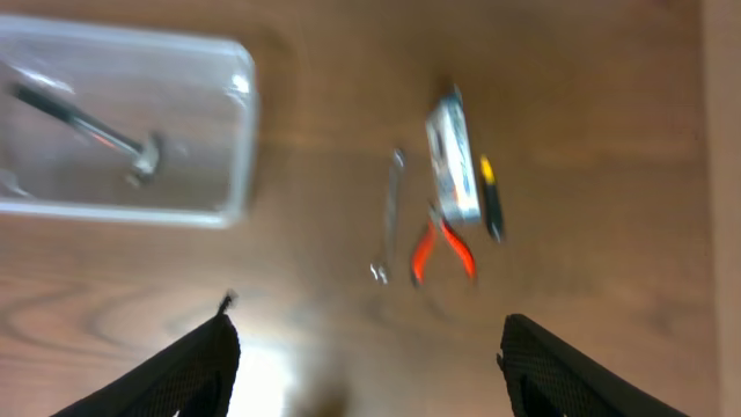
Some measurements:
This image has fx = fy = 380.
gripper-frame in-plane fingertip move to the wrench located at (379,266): 0.013 meters right, 0.194 meters down
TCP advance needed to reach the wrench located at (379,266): 0.327 meters
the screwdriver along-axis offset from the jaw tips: 0.375 meters
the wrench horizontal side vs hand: Right
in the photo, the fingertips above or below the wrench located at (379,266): Below
